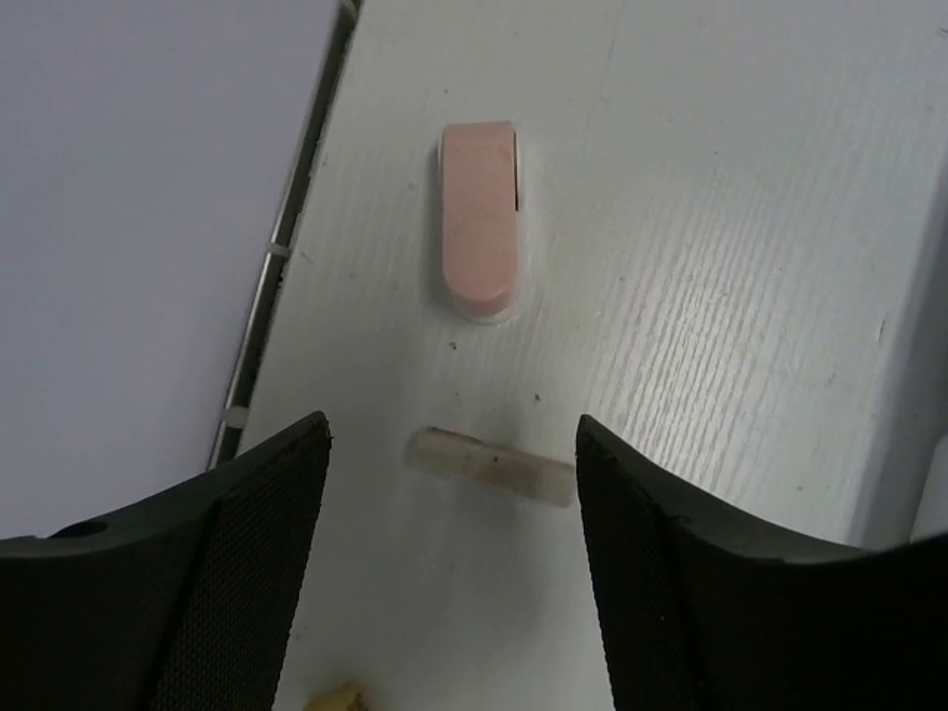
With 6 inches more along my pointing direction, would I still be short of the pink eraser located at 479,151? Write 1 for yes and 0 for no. 0
